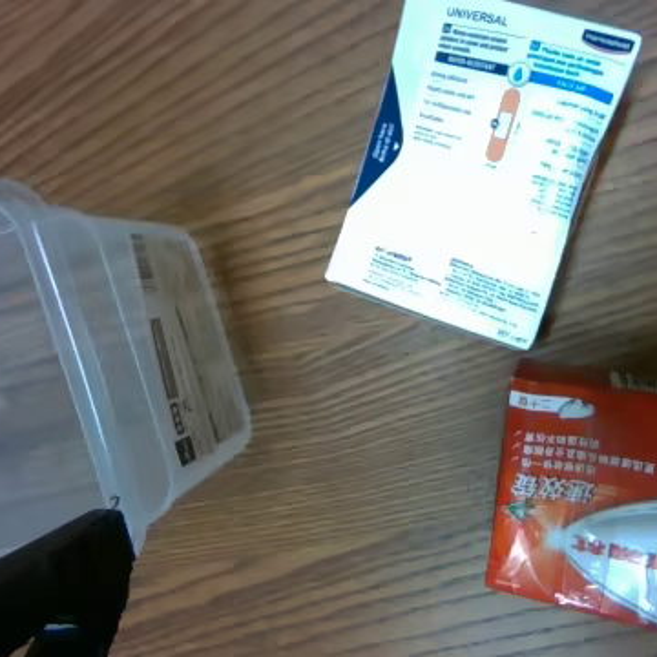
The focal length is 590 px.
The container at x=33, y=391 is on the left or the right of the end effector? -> Left.
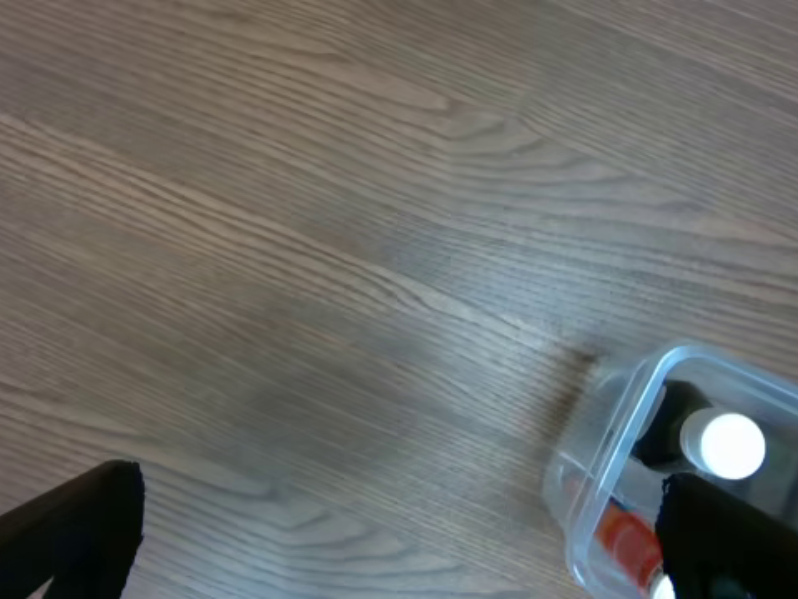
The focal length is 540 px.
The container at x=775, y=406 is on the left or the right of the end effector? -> Right.
